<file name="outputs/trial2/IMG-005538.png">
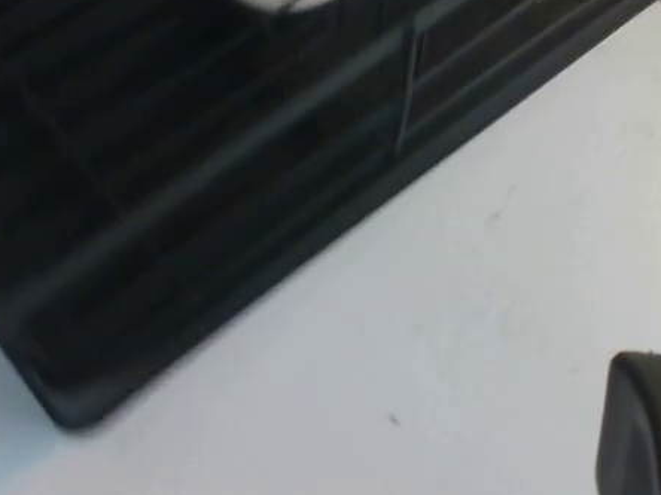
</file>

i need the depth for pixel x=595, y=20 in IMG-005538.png roughly 489 millimeters
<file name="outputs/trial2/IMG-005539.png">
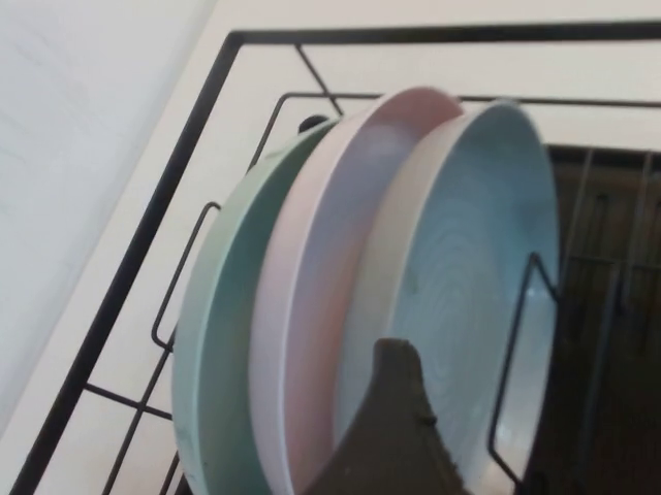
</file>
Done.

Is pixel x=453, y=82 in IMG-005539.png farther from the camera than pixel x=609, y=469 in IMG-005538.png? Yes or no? yes
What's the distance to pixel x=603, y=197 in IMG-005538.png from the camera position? roughly 454 millimeters
